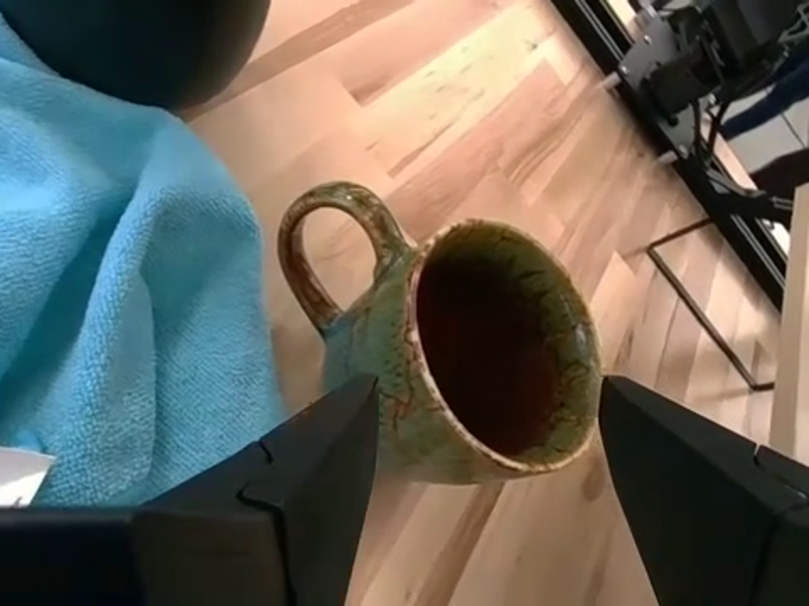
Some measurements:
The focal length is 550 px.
(1) Given the gripper's current pointing direction, how far ahead of the fingertips is the brown-lined mug near <467, 327>? (in millimetres) A rough figure will do.
Solution: 157 millimetres.
(2) Work out how far the gripper fingertips are from the cloth near <88, 345>. (in millimetres) A rough figure will do.
Solution: 157 millimetres.
(3) Work out how far left or right the brown-lined mug near <467, 327> is from the claw. (in millimetres) A rough figure will do.
Solution: 2 millimetres to the left.
